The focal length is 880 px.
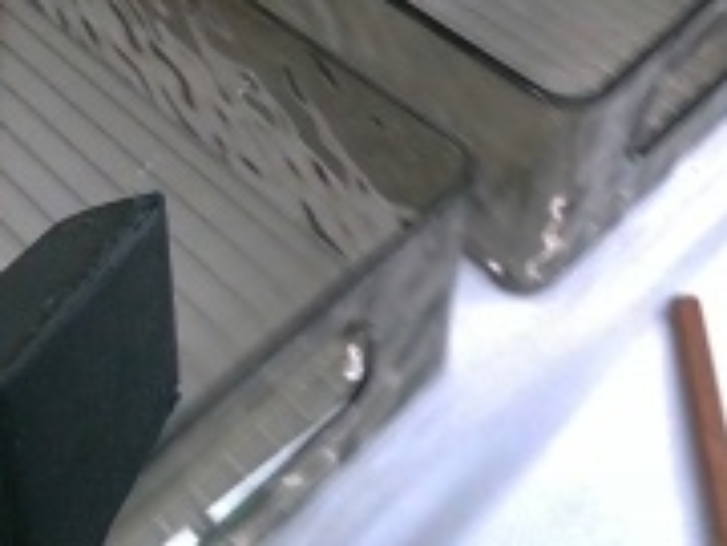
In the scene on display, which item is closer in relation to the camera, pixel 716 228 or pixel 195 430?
pixel 195 430

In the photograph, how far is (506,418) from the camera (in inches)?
8.79

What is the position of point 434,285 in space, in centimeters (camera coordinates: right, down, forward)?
(1.5, 0.2, 18.6)

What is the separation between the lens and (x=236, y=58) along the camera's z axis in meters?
0.222

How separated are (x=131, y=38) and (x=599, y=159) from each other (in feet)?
0.480

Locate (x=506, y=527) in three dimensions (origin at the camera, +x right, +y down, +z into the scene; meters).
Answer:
(0.034, 0.059, 0.208)

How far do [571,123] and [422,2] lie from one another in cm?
14.6

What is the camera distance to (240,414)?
6.05 inches

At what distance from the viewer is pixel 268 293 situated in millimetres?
242

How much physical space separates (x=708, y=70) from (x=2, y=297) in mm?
231

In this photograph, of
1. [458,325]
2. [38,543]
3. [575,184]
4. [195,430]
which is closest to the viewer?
[38,543]

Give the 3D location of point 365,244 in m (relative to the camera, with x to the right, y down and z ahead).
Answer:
(0.001, -0.008, 0.232)

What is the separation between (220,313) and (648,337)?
0.115m

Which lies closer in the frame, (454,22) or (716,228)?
(716,228)

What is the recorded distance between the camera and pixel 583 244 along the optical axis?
0.794ft

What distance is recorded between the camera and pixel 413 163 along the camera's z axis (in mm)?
188

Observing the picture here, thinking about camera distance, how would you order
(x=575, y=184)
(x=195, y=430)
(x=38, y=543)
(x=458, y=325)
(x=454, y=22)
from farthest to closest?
(x=454, y=22), (x=458, y=325), (x=575, y=184), (x=195, y=430), (x=38, y=543)

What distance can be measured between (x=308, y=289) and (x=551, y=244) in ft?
0.218

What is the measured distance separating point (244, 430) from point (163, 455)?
0.029 metres

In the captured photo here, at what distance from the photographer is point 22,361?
0.069m

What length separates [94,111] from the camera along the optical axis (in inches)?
11.07

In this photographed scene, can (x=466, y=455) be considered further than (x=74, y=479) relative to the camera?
Yes

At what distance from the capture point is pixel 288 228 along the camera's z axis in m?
0.254
